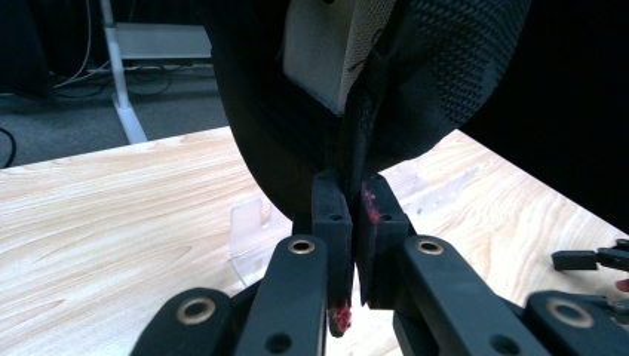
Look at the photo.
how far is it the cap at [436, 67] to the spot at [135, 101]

Approximately 70.3 inches

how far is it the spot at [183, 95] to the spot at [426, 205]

Approximately 65.0 inches

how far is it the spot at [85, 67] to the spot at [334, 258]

Approximately 78.1 inches

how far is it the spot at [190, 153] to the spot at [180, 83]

Approximately 63.2 inches

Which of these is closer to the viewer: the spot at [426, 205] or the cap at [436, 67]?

The cap at [436, 67]

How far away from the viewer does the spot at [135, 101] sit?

Approximately 62.0 inches

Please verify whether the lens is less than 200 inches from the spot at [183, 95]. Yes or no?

Yes

